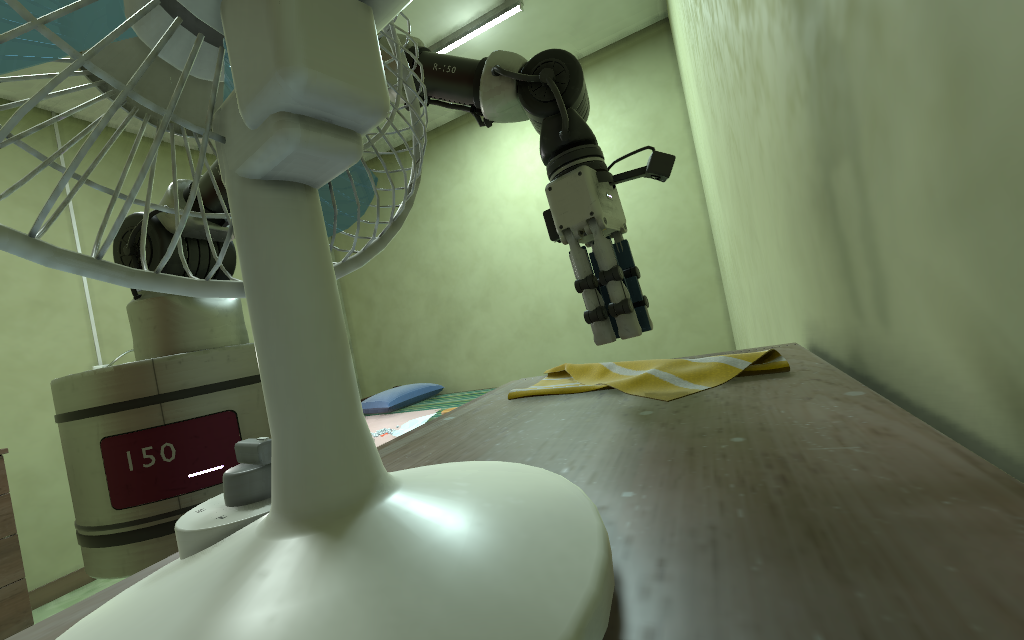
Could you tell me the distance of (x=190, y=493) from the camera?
51.1 cm

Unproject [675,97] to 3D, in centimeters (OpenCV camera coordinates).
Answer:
(103.4, -140.7, 256.8)

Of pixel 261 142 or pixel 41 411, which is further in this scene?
pixel 41 411

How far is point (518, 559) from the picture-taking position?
0.422ft

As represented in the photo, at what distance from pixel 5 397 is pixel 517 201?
9.937 feet

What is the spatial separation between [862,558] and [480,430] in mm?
301

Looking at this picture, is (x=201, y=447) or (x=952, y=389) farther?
(x=201, y=447)

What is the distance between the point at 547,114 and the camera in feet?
1.39

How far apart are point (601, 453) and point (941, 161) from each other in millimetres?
224

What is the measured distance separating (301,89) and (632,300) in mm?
383

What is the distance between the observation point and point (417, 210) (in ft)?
11.42

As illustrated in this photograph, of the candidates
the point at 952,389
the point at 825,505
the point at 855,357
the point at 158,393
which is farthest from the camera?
the point at 158,393

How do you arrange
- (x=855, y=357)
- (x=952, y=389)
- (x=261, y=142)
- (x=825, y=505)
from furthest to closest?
(x=855, y=357)
(x=952, y=389)
(x=825, y=505)
(x=261, y=142)

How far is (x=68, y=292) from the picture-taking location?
7.379 feet

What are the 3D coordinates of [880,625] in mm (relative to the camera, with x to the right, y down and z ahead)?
(95, 79, 105)

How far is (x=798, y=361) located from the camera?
16.44 inches

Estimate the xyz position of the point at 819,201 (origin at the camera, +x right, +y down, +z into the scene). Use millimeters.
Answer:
(274, -105, 362)

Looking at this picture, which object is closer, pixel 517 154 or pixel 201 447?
pixel 201 447

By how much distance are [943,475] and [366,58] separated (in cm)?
27.4

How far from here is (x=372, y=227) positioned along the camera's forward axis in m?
3.71

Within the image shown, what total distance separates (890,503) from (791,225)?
1.372ft

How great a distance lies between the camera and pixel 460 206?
10.818 feet

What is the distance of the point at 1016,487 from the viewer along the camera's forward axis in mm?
149
